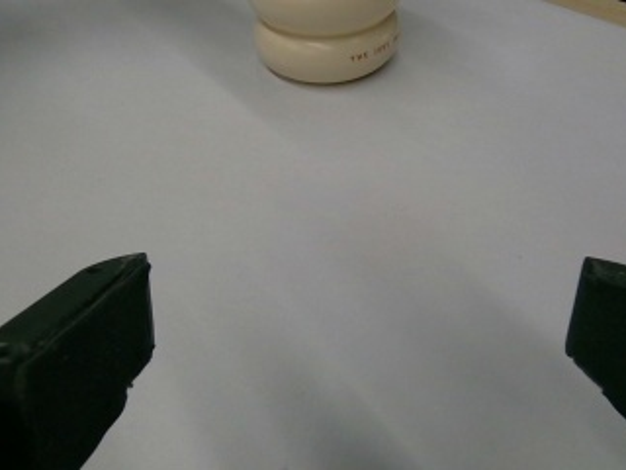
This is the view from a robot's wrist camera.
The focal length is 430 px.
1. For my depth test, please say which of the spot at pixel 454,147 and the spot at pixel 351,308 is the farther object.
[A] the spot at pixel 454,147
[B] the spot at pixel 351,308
[A] the spot at pixel 454,147
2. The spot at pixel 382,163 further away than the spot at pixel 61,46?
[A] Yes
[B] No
[B] No
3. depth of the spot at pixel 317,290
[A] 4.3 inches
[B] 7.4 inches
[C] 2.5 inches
[B] 7.4 inches
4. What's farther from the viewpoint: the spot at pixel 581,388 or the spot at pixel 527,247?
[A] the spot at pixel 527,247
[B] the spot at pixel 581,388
[A] the spot at pixel 527,247
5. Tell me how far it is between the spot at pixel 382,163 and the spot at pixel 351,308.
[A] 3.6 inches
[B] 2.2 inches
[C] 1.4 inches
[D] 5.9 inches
[A] 3.6 inches
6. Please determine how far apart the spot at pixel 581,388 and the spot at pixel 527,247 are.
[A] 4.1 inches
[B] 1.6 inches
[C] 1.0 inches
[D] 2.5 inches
[D] 2.5 inches
